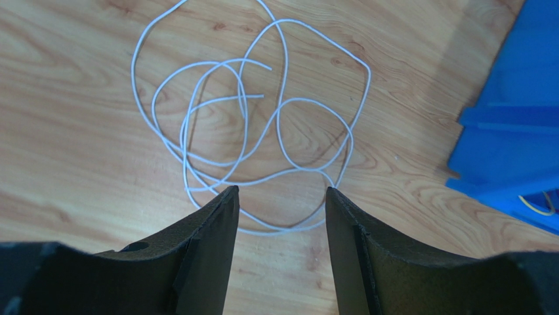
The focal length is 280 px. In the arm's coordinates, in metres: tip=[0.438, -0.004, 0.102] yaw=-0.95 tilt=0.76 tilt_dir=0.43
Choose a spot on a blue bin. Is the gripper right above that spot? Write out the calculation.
Blue bin: at (503, 160)
Where the gripper would land: (263, 166)
Gap right in the picture ≈ 0.168 m
Gap up in the picture ≈ 0.013 m
Picture right, in the arm's axes = (cos(yaw), sin(yaw)) = (cos(-0.95), sin(-0.95)) = (0.582, -0.813)
Picture up, in the arm's axes = (-sin(yaw), cos(yaw)) = (0.813, 0.582)
Move = gap right · picture right + gap up · picture up = 0.168 · (0.582, -0.813) + 0.013 · (0.813, 0.582) = (0.108, -0.129) m
Target = tip + move = (0.438, -0.004) + (0.108, -0.129) = (0.546, -0.133) m
Distance to move = √(0.108² + (-0.129)²) = 0.168 m
Lined up (within 0.02 m)? 0.168 ≥ 0.02, so no
